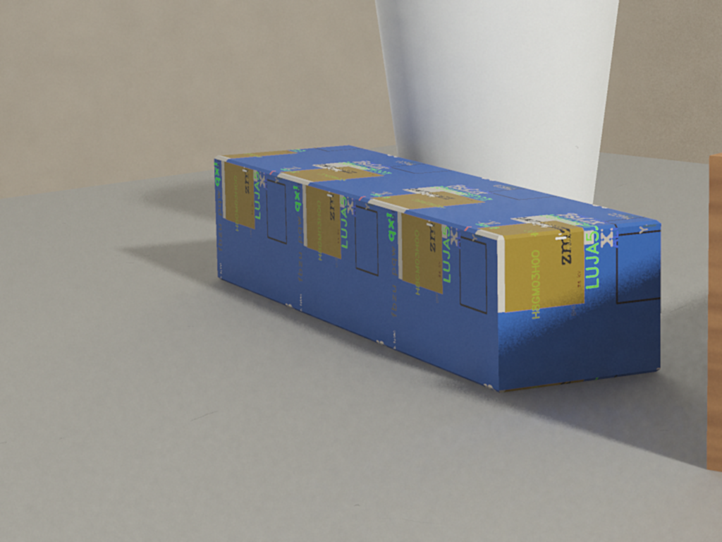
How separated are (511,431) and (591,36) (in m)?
0.203

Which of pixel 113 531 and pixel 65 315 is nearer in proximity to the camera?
pixel 113 531

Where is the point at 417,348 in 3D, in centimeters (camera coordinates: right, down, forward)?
(1.4, 2.0, 59.5)

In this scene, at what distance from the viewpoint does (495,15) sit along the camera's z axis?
0.680 m

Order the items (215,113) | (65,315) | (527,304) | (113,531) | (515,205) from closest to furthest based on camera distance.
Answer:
(113,531)
(527,304)
(515,205)
(65,315)
(215,113)

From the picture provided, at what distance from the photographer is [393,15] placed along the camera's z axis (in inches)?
27.49

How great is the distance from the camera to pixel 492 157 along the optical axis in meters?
0.693

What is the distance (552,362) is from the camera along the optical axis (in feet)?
1.849

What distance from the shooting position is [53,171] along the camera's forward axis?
327.5cm

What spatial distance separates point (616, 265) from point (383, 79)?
2808 millimetres

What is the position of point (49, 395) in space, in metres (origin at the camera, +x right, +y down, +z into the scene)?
(-0.075, 0.030, 0.566)

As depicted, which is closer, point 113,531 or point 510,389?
point 113,531

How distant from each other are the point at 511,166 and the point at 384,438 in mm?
191

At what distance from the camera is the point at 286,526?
45.3cm

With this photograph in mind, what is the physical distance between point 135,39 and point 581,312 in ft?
9.023

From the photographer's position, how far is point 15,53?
3.235 metres

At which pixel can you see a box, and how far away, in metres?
(445, 264), 0.577 metres

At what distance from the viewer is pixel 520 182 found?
2.281 ft
